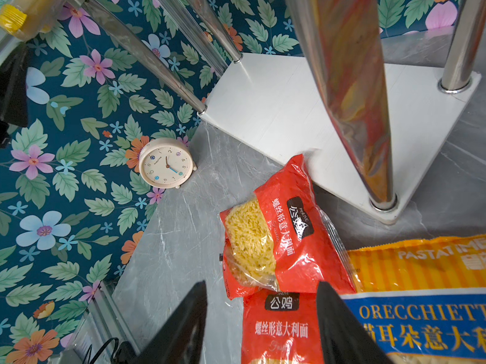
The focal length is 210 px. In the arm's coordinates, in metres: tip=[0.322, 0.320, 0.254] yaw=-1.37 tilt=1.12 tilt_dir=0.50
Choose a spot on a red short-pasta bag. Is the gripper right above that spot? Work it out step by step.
Red short-pasta bag: at (281, 255)
Going straight down, the gripper lands at: (355, 305)
Offset right in the image ≈ -0.068 m
Offset up in the image ≈ 0.055 m
Image right, in the arm's axes = (cos(yaw), sin(yaw)) = (cos(-1.37), sin(-1.37)) = (0.199, -0.980)
Image up, in the arm's axes = (-sin(yaw), cos(yaw)) = (0.980, 0.199)
Move = offset right × image right + offset up × image up = -0.068 × (0.199, -0.980) + 0.055 × (0.980, 0.199) = (0.040, 0.078) m
Goal = tip + move = (0.322, 0.320) + (0.040, 0.078) = (0.362, 0.398) m
Length of the move = √(0.040² + 0.078²) = 0.088 m
Lined up (within 0.02 m)? 0.088 ≥ 0.02, so no
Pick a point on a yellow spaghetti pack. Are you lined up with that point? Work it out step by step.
Yellow spaghetti pack: at (440, 306)
Going straight down, the gripper lands at: (355, 305)
Offset right in the image ≈ 0.082 m
Offset up in the image ≈ -0.004 m
Image right, in the arm's axes = (cos(yaw), sin(yaw)) = (cos(-1.37), sin(-1.37)) = (0.199, -0.980)
Image up, in the arm's axes = (-sin(yaw), cos(yaw)) = (0.980, 0.199)
Move = offset right × image right + offset up × image up = 0.082 × (0.199, -0.980) + (-0.004) × (0.980, 0.199) = (0.012, -0.081) m
Goal = tip + move = (0.322, 0.320) + (0.012, -0.081) = (0.334, 0.239) m
Length of the move = √(0.012² + (-0.081)²) = 0.082 m
Lined up (within 0.02 m)? 0.082 ≥ 0.02, so no
